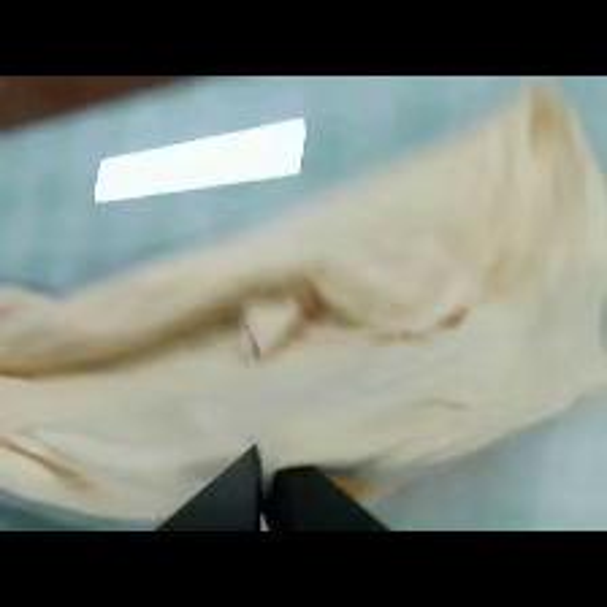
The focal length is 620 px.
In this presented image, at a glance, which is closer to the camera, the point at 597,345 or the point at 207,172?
the point at 597,345

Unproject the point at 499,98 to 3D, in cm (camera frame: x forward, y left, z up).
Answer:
(37.4, -14.2, 14.4)

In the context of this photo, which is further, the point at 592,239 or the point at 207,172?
the point at 207,172

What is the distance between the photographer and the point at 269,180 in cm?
44.8

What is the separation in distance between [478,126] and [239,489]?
30.7cm

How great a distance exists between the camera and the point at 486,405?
1.115 feet

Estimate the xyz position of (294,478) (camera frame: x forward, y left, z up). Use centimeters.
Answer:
(16.5, -0.8, -3.7)

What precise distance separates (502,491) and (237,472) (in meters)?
0.226

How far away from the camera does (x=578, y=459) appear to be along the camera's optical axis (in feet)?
1.078

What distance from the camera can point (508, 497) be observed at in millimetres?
340

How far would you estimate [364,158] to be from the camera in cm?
40.8

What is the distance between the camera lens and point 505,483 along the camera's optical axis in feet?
1.121

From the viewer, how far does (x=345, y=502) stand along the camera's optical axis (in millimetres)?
149

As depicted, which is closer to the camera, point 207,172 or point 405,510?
point 405,510

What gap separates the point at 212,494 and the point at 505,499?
0.242m

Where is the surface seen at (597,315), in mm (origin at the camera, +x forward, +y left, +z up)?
(334, -179, 12)

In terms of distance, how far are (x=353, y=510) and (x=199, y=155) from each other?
40.1cm

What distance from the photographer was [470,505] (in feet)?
1.141

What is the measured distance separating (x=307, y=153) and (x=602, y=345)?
0.227 meters

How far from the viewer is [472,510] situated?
0.347m

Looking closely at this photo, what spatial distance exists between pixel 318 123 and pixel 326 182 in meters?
0.050
